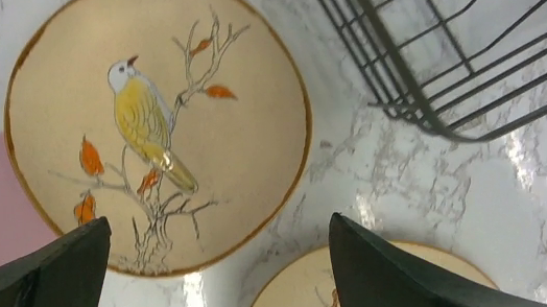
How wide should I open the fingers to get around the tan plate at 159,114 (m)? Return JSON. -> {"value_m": 0.19}
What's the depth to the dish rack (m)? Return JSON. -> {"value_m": 0.29}
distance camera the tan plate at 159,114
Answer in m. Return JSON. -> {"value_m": 0.28}
